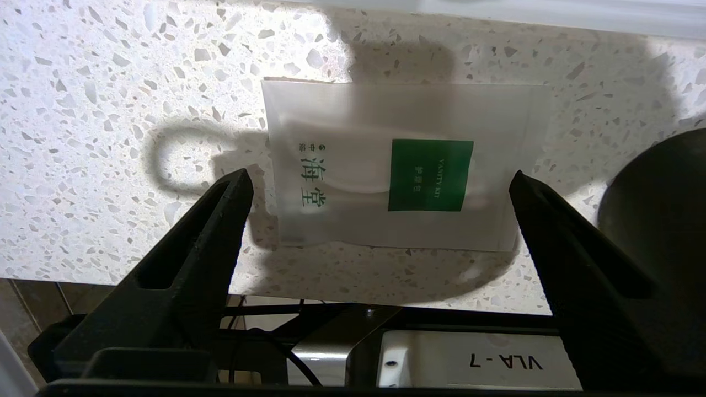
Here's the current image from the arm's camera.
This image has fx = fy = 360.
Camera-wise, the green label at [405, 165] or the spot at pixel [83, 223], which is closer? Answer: the green label at [405, 165]
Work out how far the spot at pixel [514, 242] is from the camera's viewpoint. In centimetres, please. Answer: 15.5 cm
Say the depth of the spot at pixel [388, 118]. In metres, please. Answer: 0.125 m
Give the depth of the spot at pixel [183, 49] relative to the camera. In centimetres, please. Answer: 11.8 cm
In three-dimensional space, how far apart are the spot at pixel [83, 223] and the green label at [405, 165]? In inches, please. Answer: 5.5 in
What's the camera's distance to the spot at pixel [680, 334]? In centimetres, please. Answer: 7.0 cm
